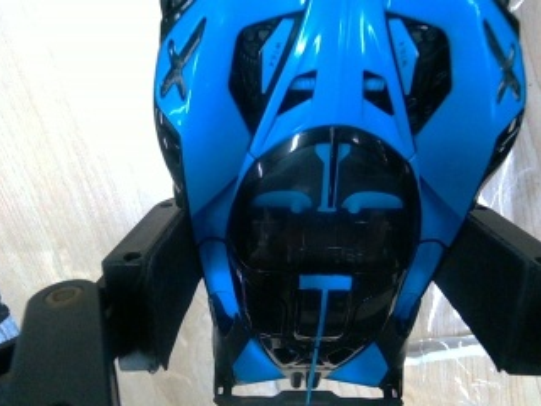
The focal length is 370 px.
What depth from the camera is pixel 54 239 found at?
0.232 meters

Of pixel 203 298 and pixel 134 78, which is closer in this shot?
pixel 134 78

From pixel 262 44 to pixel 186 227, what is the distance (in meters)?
0.043

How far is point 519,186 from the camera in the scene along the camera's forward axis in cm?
20.1

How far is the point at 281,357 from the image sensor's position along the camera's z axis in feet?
0.293

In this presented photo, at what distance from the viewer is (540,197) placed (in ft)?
0.662

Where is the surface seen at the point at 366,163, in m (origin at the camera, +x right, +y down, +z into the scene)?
(0.018, -0.007, 0.068)

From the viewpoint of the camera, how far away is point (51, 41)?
19.5 cm

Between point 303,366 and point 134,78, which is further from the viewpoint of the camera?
point 134,78

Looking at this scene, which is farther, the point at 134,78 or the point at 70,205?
the point at 70,205

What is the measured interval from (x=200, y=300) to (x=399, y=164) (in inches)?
7.72

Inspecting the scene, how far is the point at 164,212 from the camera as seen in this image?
8.7 cm

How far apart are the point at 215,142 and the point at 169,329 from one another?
40 mm

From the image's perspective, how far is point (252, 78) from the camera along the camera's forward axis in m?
0.066

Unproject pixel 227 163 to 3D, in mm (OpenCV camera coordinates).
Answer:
(-8, -8, 72)

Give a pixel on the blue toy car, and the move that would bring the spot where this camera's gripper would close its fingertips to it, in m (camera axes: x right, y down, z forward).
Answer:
(328, 170), offset (-0.001, -0.013, -0.043)

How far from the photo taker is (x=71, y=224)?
8.97 inches

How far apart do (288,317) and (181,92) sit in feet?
0.171
